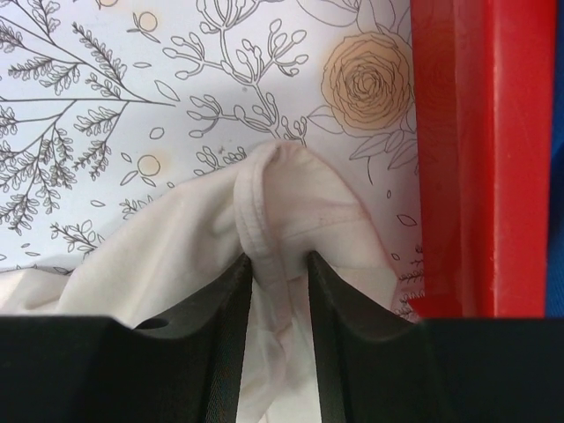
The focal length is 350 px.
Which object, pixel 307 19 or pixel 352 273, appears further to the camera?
pixel 352 273

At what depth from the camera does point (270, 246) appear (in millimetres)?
149

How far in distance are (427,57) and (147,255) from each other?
137 mm

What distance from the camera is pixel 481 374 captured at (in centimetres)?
3.0

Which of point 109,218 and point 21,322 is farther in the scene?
point 109,218

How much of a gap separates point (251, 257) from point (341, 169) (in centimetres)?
5.3

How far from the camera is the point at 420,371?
3.4 centimetres

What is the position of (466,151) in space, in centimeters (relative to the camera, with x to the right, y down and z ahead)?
(4.3, -1.5, 8.0)

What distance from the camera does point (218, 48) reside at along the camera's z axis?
0.134 m

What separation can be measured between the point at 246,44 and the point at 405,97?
68 millimetres

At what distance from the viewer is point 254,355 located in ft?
0.534

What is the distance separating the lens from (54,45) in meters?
0.131

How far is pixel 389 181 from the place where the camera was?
0.150 meters

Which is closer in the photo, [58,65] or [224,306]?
[224,306]

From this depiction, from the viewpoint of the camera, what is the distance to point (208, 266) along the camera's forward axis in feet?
0.512

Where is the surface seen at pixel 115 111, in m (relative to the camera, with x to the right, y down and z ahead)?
(-0.067, -0.042, 0.137)

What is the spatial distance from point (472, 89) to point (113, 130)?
0.127 m

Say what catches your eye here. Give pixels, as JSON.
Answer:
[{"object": "red tray", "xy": [458, 159]}]
